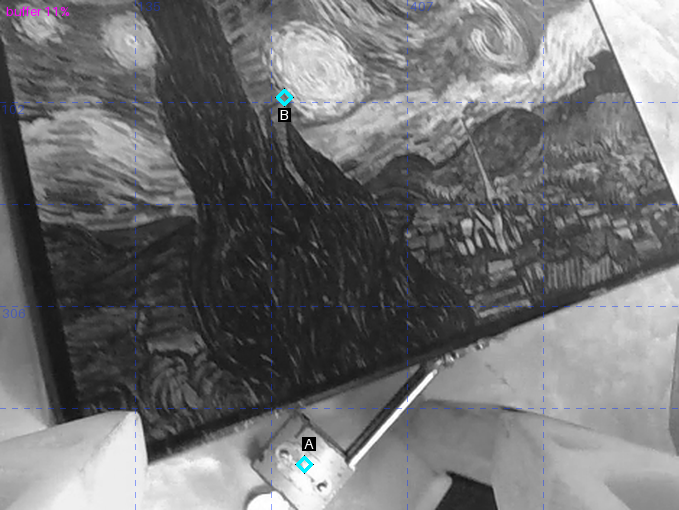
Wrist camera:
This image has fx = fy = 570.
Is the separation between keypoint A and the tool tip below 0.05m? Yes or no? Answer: No
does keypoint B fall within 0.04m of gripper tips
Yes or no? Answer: No
